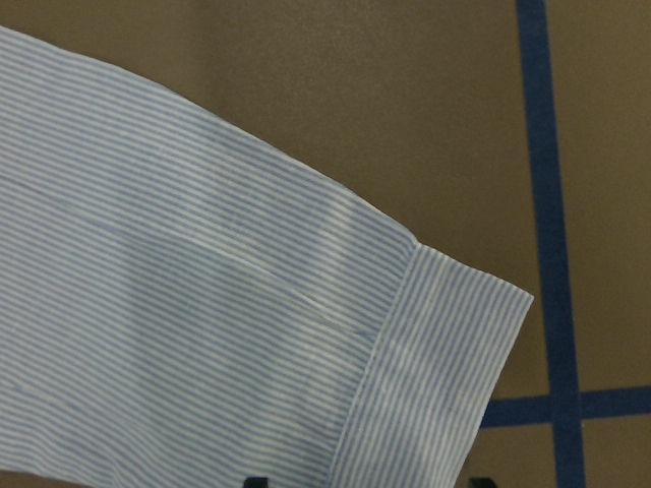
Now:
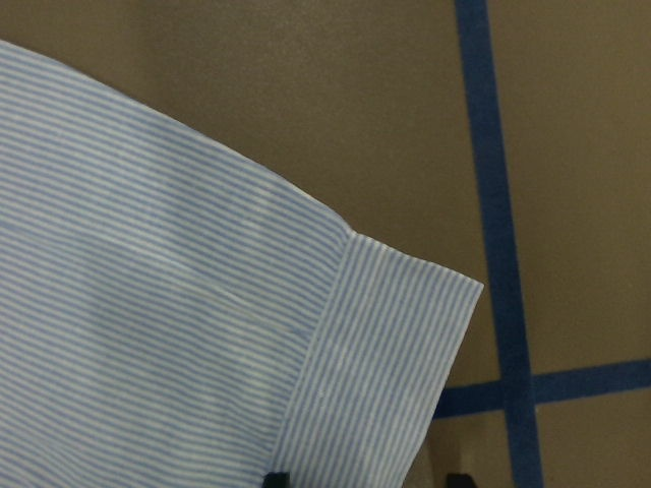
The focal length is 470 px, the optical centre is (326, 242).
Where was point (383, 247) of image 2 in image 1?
[446, 258]
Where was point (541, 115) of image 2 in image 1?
[591, 144]
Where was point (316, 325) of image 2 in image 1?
[381, 327]
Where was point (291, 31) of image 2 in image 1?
[365, 63]
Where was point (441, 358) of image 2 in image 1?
[493, 363]
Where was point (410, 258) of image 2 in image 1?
[469, 269]
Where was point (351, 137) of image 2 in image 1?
[416, 159]
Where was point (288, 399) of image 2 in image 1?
[352, 396]
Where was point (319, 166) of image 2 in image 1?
[386, 184]
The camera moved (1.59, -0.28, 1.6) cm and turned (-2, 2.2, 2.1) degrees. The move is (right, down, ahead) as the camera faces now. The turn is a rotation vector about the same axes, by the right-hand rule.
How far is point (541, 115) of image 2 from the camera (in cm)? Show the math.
In image 1: (591, 144)
Lens distortion: small
Corrected for the turn = (591, 144) rotated by (2, -2.2, -2.1) degrees = (566, 120)
Parallax in x = 566 - 541 = 25 px
Pixels from centre = 566 - 326 = 240 px
Depth = (focal length * move right - pixels from centre * move ahead) / parallax = (470 * 1.59 - 240 * 1.6) / 25 = (747.3 - 384) / 25 = 363.3 / 25 = 14.5 cm
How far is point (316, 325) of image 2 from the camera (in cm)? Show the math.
In image 1: (381, 327)
Lens distortion: small
Corrected for the turn = (381, 327) rotated by (2, -2.2, -2.1) degrees = (365, 308)
Parallax in x = 365 - 316 = 49 px
Pixels from centre = 365 - 326 = 39 px
Depth = (focal length * move right - pixels from centre * move ahead) / parallax = (470 * 1.59 - 39 * 1.6) / 49 = (747.3 - 62.4) / 49 = 684.9 / 49 = 14.0 cm
